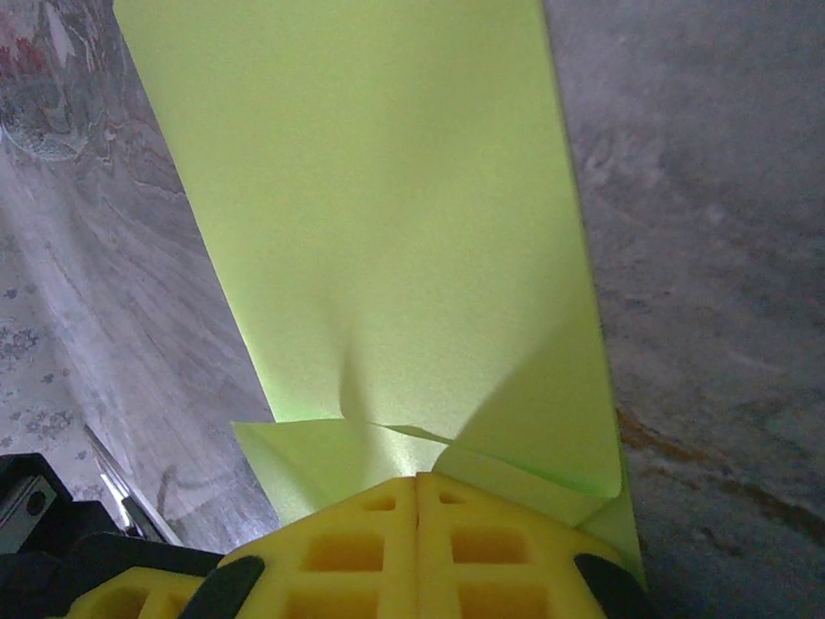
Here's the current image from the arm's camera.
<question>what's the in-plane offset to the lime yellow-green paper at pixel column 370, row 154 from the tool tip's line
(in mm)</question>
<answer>Left by 8 mm / up by 61 mm.</answer>
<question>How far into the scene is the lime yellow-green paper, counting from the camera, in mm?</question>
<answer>Roughly 75 mm.</answer>
